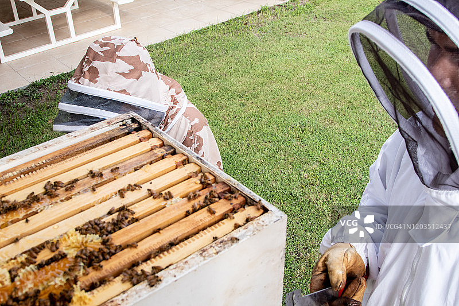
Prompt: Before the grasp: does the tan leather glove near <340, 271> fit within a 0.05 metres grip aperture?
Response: nope

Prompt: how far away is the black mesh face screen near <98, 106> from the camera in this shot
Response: approximately 2.00 metres

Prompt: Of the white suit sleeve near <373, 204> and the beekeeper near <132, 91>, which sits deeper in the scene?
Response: the beekeeper

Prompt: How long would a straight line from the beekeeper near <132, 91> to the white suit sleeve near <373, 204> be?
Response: approximately 0.90 metres

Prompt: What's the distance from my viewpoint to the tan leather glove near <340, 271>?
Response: approximately 1.58 metres

